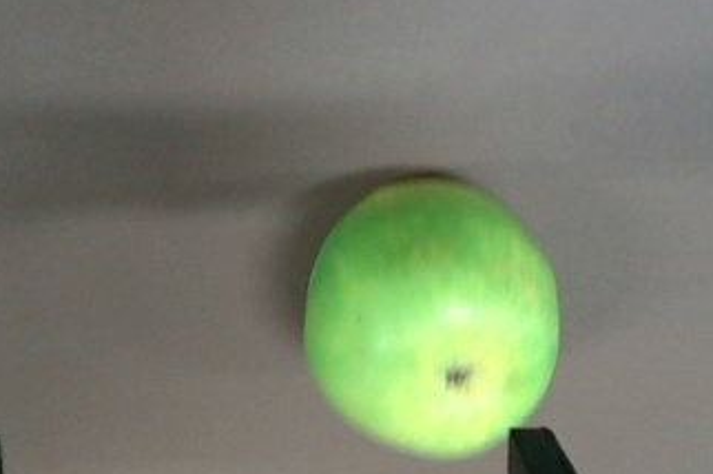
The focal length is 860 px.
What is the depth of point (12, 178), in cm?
28.9
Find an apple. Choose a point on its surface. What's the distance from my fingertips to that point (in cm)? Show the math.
Where the fingertips would meet: pixel (256, 446), depth ≈ 16.4 cm
Apple: pixel (432, 297), depth ≈ 23.9 cm
Forward = object depth - fingertip depth = 23.9 - 16.4 = 7.5 cm
Right of the fingertips ≈ 4.4 cm
Down from the fingertips ≈ -1.4 cm
Distance = √(forward² + right² + down²) = √(7.5² + 4.4² + (-1.4)²) = 8.8 cm
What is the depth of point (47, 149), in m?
0.28
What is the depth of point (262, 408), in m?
0.33
